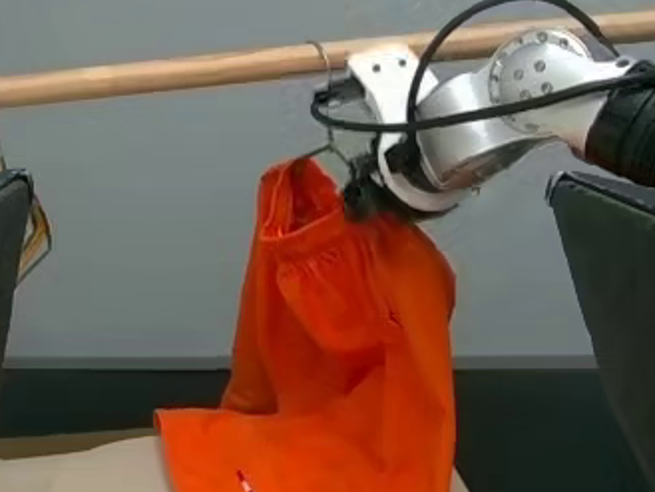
the point at 644,92 depth from viewpoint (millimeters): 390
the point at 299,166–the point at 598,283 distance (millimeters): 586
wooden rail pixel: 176,70
orange shorts (x, y): 347,375
